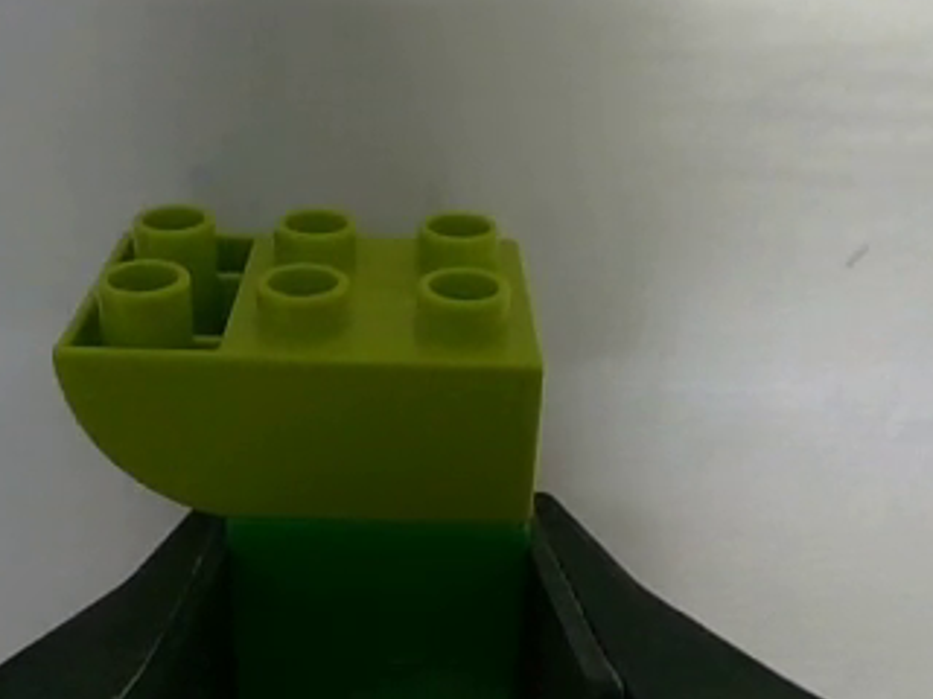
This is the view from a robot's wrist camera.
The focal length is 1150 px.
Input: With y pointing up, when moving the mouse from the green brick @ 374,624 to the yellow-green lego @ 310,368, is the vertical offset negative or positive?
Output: positive
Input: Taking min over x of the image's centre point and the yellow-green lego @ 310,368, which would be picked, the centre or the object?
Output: the object
